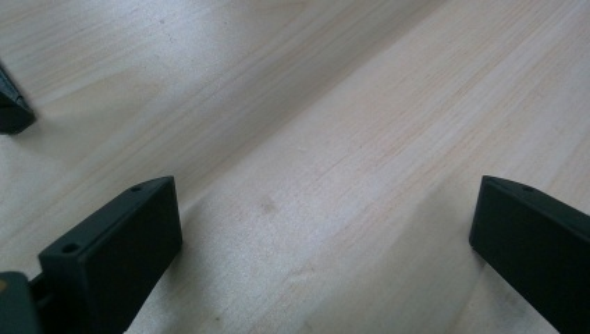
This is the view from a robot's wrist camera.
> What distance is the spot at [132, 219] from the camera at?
7.2 cm
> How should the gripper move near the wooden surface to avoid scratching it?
Slowly and gently, without scraping.
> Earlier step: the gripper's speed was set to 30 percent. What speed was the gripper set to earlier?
The gripper's speed was set to 30 percent.
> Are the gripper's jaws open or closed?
The gripper's jaws are open, with a gap between them.
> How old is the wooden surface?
I can't tell its age from the photo.
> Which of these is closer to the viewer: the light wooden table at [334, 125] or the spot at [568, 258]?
the spot at [568, 258]
